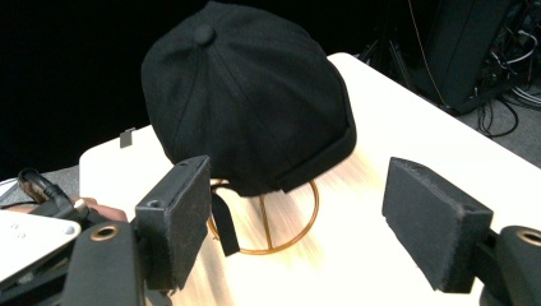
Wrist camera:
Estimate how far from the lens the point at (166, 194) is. 7.2 cm
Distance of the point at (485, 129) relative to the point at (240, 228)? 143.1 cm
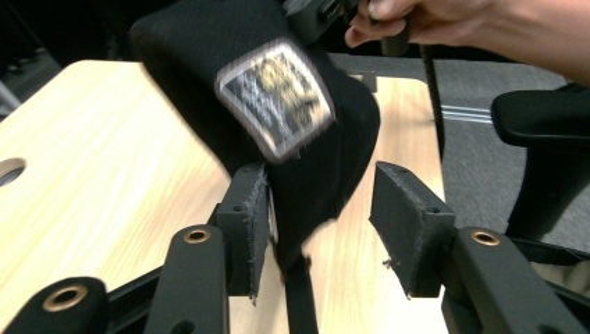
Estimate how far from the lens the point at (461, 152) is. 122.7 cm
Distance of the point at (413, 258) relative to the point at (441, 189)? 27.0 cm
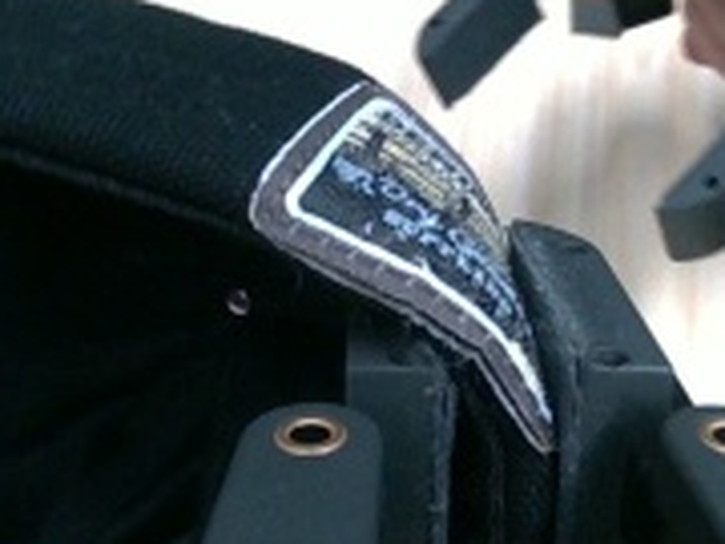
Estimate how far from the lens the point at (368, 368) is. 7.9 cm
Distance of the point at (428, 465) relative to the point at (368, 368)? 1.1 cm
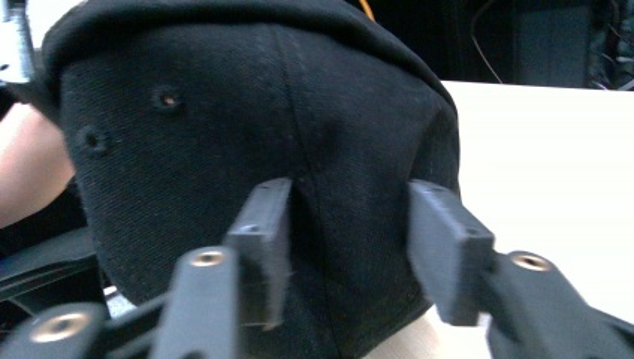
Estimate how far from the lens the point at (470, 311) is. 7.4 cm
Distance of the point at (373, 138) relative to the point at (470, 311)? 6.8 cm
